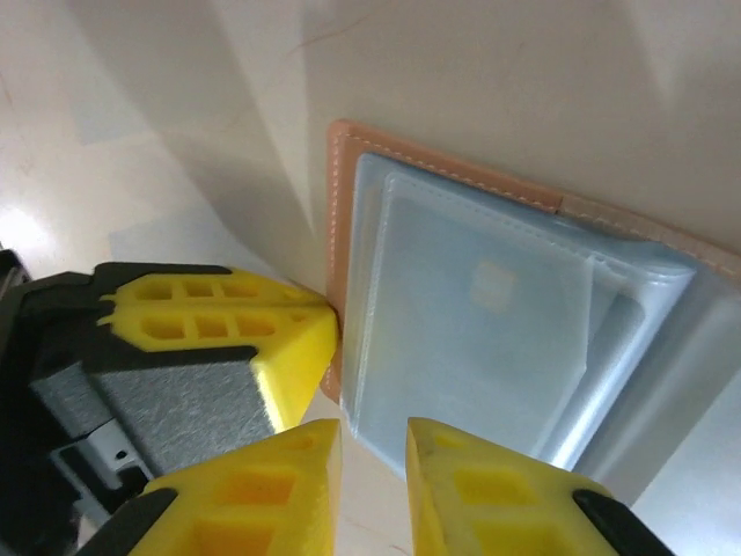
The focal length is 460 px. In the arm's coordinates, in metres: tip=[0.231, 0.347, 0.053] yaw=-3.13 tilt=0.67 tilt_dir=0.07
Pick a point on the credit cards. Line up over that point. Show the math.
Credit cards: pixel (492, 295)
Spot straight below the gripper: (448, 368)
Offset right in the picture: about 0.008 m
Offset up in the picture: about 0.024 m
Picture right, in the arm's axes = (cos(yaw), sin(yaw)) = (cos(-3.13), sin(-3.13)) = (-1.000, -0.012)
Picture up, in the arm's axes = (-sin(yaw), cos(yaw)) = (0.012, -1.000)
Move = offset right * picture right + offset up * picture up = 0.008 * (-1.000, -0.012) + 0.024 * (0.012, -1.000) = (-0.008, -0.024) m
Target = tip + move = (0.231, 0.347) + (-0.008, -0.024) = (0.223, 0.323) m
Distance to move = sqrt((-0.008)^2 + (-0.024)^2) = 0.025 m
Already lined up (within 0.02 m)? 0.025 >= 0.02, so no
